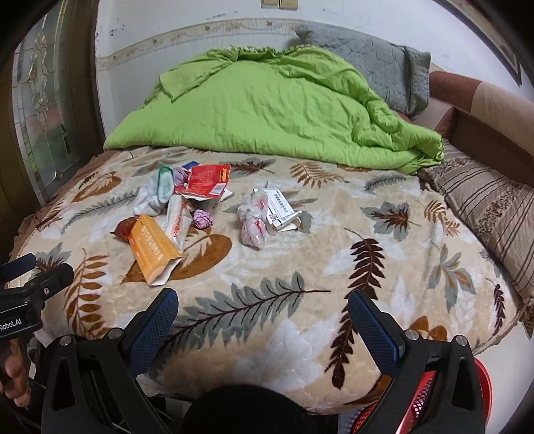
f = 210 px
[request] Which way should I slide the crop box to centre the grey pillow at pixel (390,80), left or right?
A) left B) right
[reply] B
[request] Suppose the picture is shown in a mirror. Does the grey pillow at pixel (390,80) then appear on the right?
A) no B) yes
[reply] A
